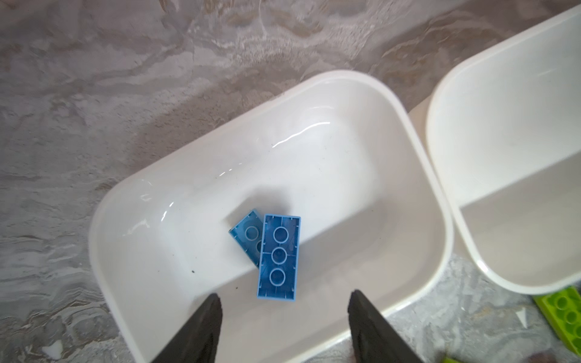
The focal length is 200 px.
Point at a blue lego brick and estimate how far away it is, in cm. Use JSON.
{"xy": [279, 255], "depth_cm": 17.0}
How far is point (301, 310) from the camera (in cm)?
18.3
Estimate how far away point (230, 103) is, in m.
0.203
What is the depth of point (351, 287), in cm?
17.9
